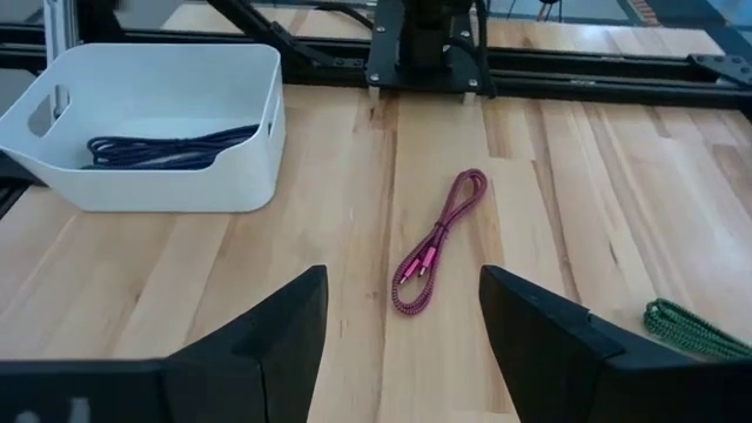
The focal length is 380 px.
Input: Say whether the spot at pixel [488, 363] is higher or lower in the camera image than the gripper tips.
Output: Lower.
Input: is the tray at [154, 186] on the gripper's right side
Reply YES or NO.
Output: NO.
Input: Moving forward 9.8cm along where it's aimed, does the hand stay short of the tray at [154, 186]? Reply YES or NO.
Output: YES.
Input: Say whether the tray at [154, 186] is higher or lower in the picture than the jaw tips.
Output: Higher.
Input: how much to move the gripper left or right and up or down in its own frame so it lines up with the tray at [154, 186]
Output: 18.3cm left, 2.8cm down.
